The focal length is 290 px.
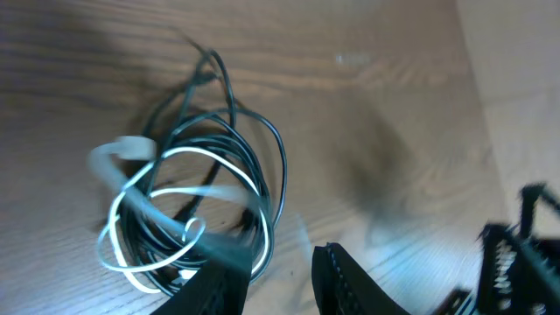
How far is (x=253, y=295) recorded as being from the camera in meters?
0.275

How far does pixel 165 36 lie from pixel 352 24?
11.67 inches

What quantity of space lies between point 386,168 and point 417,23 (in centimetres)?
35.1

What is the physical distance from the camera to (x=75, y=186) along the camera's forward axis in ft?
0.668

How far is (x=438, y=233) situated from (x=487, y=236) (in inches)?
11.97

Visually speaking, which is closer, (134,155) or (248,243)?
(134,155)

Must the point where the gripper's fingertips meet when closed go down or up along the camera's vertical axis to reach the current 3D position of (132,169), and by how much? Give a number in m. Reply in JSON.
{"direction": "up", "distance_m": 0.025}

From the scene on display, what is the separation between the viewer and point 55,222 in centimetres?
19.4

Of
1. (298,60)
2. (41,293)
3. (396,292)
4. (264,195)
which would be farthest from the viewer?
(396,292)

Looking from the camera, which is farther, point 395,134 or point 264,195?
point 395,134

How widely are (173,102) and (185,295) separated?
223mm

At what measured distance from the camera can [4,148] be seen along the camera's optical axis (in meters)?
0.184

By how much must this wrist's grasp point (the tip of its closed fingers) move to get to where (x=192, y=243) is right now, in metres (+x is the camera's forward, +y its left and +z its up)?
(0.137, 0.072, -0.036)

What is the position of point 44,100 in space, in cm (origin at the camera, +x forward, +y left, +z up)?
(20.0, 16.9, 4.1)

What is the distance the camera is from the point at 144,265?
8.41 inches

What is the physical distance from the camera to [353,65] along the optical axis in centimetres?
42.4

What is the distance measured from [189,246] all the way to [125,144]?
9.6cm

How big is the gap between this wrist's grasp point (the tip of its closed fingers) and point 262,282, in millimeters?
209

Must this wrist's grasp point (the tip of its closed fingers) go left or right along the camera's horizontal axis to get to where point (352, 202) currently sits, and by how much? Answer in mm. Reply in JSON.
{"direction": "right", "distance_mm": 94}

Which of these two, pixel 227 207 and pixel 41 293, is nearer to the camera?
pixel 41 293

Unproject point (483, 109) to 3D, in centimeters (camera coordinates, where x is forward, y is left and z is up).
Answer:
(73.4, -52.6, 12.6)

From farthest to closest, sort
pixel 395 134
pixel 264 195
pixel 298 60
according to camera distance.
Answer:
pixel 395 134, pixel 298 60, pixel 264 195

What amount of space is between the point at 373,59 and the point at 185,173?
358 millimetres

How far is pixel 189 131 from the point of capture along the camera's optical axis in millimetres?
260

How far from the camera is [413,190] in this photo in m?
0.475

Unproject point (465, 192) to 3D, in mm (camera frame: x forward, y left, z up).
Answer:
(599, -391, -72)

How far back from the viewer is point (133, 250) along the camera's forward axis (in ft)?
0.698
